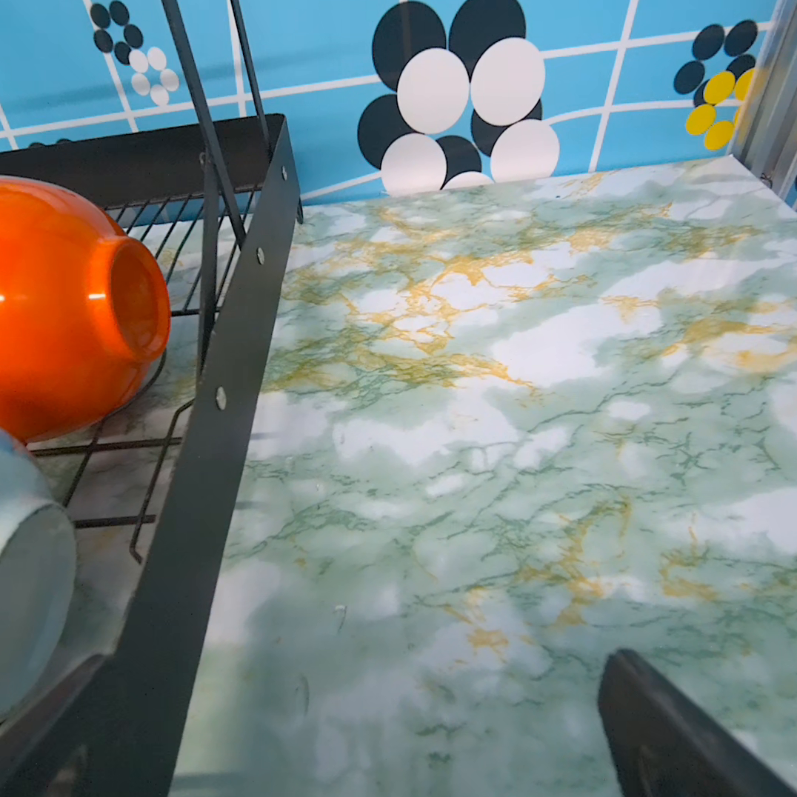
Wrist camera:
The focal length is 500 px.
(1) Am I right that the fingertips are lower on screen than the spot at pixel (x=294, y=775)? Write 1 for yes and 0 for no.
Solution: 0
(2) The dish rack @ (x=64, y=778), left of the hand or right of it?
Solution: left
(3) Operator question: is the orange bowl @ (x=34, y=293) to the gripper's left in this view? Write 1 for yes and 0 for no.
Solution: 1
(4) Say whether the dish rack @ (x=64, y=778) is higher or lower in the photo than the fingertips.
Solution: lower
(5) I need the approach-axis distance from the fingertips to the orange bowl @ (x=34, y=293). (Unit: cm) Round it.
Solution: about 11 cm
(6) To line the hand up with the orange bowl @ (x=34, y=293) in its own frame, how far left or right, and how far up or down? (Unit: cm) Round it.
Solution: left by 12 cm, up by 4 cm
